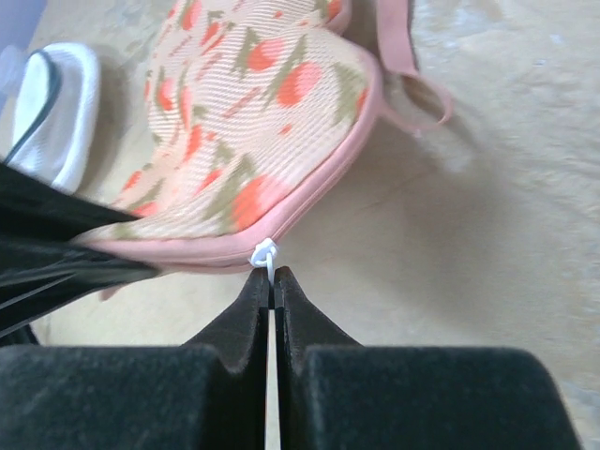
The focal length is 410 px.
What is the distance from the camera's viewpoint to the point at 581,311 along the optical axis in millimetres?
188

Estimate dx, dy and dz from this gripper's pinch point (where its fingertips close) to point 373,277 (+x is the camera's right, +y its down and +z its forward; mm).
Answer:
(53, 13, 93)

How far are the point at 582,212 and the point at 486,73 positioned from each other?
9.0cm

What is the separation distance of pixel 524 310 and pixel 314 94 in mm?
144

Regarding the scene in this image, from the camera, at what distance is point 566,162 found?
7.93 inches

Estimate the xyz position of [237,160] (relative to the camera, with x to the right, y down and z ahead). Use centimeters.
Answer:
(-2.5, -2.5, 15.9)

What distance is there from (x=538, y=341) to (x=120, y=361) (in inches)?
8.27

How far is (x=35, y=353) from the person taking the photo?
0.033 meters

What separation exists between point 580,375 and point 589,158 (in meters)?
0.099

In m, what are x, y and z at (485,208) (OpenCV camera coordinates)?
(0.096, -0.008, 0.217)

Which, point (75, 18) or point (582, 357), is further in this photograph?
point (75, 18)

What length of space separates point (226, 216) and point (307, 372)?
105mm

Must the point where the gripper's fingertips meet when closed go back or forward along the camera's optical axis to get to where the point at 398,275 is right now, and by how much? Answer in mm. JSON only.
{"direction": "forward", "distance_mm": 85}

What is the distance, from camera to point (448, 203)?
0.227m

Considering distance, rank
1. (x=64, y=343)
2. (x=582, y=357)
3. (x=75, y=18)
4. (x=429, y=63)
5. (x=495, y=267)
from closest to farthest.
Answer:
(x=582, y=357)
(x=495, y=267)
(x=429, y=63)
(x=64, y=343)
(x=75, y=18)

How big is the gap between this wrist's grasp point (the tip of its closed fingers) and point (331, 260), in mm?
113

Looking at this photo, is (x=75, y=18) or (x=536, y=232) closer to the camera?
(x=536, y=232)

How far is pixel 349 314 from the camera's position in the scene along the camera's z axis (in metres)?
0.246

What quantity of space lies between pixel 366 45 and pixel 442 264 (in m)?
0.148

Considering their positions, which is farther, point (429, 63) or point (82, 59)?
point (82, 59)

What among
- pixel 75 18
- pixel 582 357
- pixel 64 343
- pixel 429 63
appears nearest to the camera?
pixel 582 357

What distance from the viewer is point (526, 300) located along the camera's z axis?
0.200 m

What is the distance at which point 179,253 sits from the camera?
0.134 metres

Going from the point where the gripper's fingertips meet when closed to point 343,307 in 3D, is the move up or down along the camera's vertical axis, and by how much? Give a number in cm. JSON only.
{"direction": "down", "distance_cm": 3.3}

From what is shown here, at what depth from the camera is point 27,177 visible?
12.5 cm

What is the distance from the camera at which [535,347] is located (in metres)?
0.194

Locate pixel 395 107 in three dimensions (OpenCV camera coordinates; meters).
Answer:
(0.058, -0.072, 0.253)
